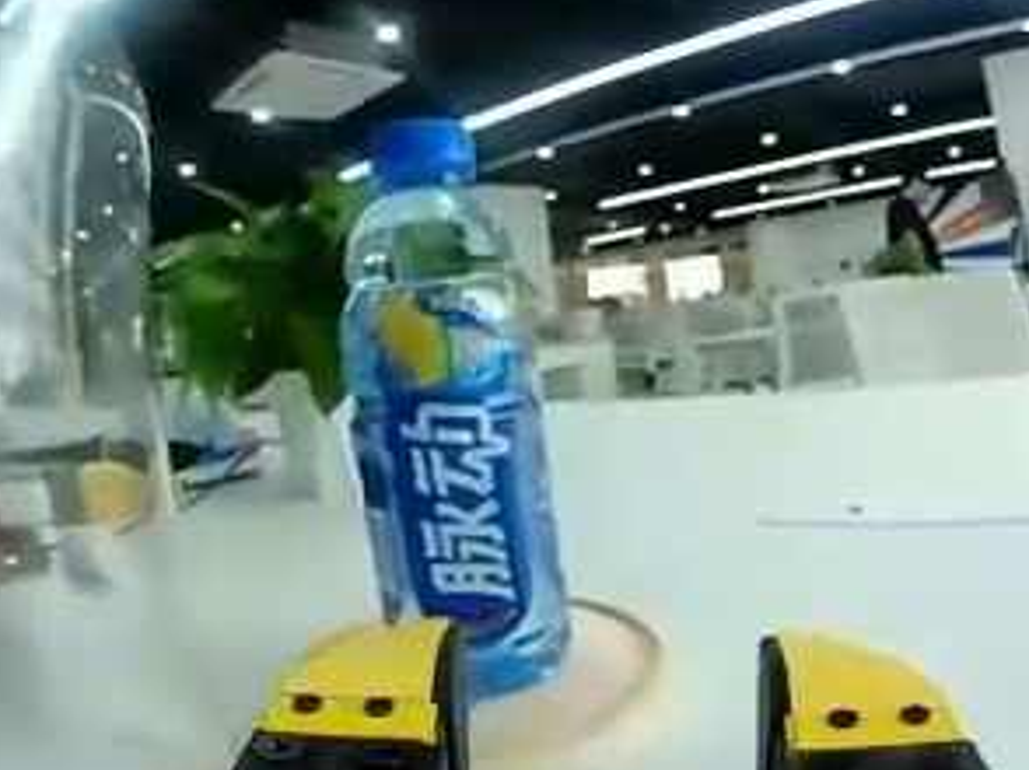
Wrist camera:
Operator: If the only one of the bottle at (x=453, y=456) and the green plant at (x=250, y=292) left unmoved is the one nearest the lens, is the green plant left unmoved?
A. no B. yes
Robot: A
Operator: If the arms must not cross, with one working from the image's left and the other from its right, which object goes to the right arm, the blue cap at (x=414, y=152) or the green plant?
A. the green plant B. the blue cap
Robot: B
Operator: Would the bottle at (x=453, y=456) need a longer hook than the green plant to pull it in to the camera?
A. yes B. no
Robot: B
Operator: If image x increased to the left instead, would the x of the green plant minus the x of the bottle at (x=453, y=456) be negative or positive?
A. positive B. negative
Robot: A
